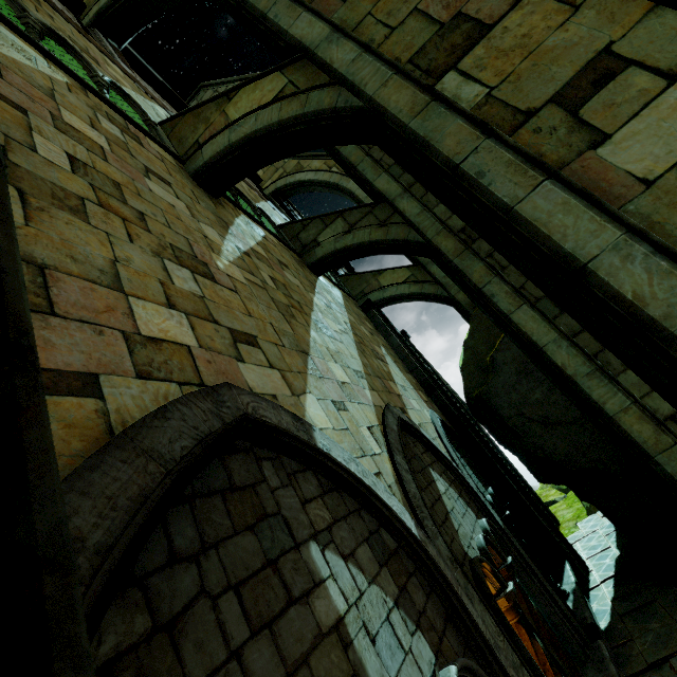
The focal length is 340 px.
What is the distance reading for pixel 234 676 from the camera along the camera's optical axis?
1.42 meters

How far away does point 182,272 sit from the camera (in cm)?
342

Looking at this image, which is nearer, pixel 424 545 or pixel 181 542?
pixel 181 542

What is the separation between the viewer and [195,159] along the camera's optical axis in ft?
20.7

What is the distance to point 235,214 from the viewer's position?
7.18m

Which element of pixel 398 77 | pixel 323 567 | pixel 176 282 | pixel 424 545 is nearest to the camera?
pixel 323 567

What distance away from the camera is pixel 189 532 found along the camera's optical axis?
1683 millimetres

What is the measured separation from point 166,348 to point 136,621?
5.19ft

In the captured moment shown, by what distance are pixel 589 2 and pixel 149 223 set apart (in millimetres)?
5371

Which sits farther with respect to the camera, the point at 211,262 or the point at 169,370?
the point at 211,262

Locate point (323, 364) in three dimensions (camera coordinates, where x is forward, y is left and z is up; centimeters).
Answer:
(498, 23, -38)

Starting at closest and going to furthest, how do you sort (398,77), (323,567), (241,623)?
(241,623), (323,567), (398,77)

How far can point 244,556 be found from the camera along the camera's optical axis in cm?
184

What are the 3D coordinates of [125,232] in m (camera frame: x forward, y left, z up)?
(3.06, 1.93, 0.96)

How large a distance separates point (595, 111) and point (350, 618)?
500 cm

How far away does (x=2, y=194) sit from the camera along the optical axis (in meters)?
0.64

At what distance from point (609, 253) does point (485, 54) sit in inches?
117

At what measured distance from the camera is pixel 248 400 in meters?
2.66

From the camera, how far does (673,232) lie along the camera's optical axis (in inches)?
117

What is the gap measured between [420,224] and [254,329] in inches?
248

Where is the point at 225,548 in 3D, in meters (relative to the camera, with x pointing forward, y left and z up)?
(1.78, 0.59, -1.10)

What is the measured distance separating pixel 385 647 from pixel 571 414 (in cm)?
825

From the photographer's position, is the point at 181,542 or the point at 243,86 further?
the point at 243,86
